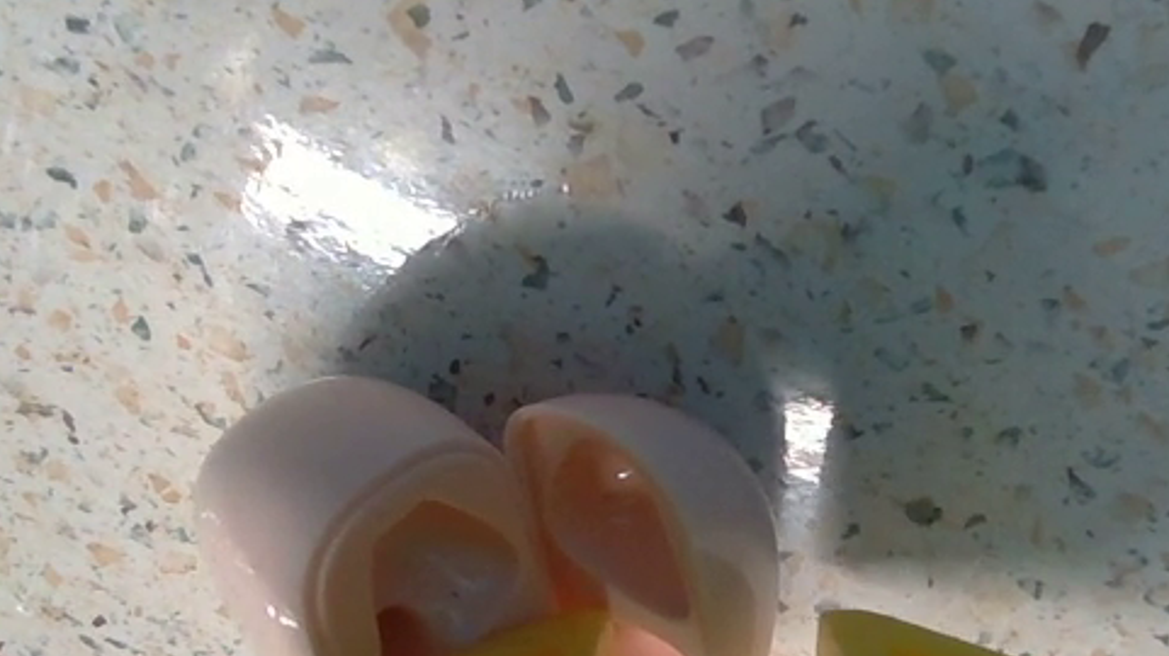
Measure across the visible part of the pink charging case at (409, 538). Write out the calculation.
Physical span ≈ 5.4 cm
Opposite edges: (198, 494), (773, 614)
Span in pixels = √((773 - 198)² + (614 - 494)²) = 587 px
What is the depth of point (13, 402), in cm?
10.7
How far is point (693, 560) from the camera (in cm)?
8.2
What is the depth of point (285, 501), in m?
0.078
